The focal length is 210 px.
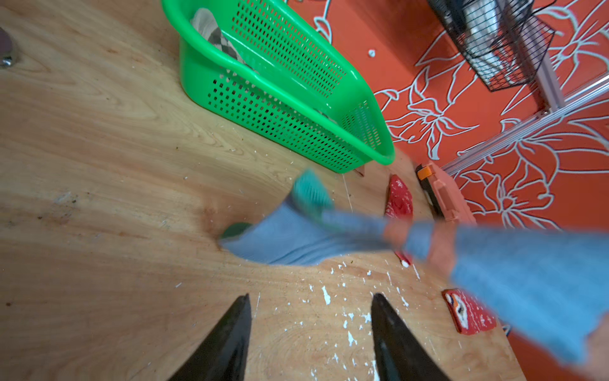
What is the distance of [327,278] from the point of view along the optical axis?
277mm

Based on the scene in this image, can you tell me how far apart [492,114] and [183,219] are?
89.3cm

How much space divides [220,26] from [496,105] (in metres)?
0.80

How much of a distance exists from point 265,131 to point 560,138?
2.905 ft

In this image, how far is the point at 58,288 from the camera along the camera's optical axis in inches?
5.35

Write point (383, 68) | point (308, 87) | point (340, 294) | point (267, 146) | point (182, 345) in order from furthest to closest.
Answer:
point (383, 68)
point (308, 87)
point (267, 146)
point (340, 294)
point (182, 345)

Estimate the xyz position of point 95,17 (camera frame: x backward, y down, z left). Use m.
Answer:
(-0.246, -0.180, 0.246)

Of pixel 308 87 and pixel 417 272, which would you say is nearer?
pixel 417 272

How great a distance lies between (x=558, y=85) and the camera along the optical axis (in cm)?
58.0

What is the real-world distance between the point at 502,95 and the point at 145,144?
0.89 meters

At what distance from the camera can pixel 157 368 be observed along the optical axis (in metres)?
0.15

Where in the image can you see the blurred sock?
[290, 237]

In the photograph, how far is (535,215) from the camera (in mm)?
630

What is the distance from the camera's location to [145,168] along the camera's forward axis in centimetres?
20.2

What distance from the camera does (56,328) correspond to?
128mm

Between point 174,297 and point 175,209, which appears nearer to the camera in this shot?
point 174,297

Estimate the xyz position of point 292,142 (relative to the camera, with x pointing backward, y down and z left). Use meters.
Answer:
(-0.327, -0.061, 0.024)

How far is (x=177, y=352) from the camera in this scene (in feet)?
0.51
